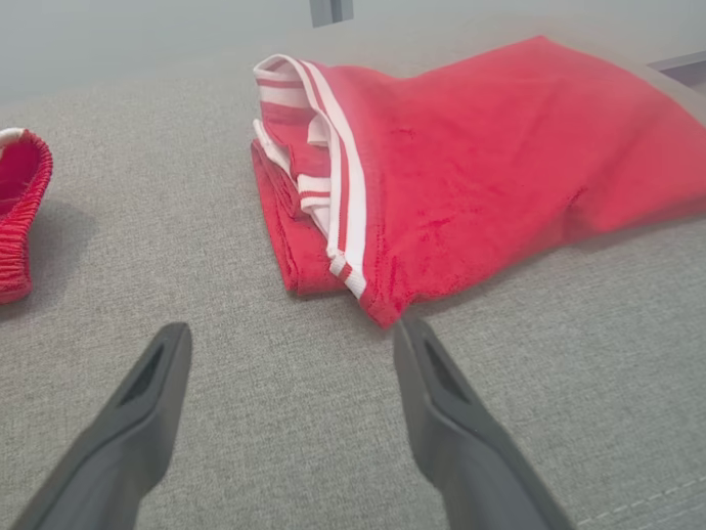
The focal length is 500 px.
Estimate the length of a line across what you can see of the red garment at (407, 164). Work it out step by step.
Real size ~ 20.3 cm
Edge pixels: (264, 213), (647, 83)
Apparent size = sqrt((647 - 264)**2 + (213 - 83)**2) = 404 px
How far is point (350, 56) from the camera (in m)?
0.394
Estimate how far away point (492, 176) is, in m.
0.216
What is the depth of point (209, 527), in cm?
16.9
